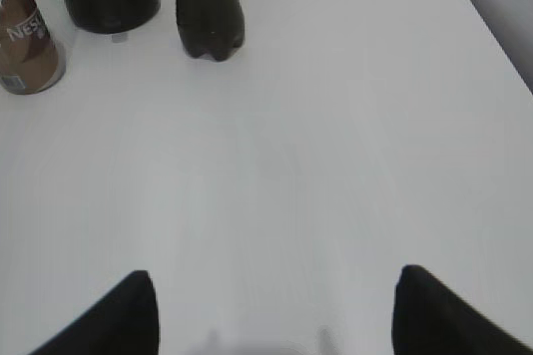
Question: Imagine looking back at the camera from the far side of the scene. Would the black mug be on your left or right compared to the dark cola bottle @ (211,19)?
Answer: Right

Question: Should the camera swing right or left to carry the black mug away from the centre of the view?
Answer: Right

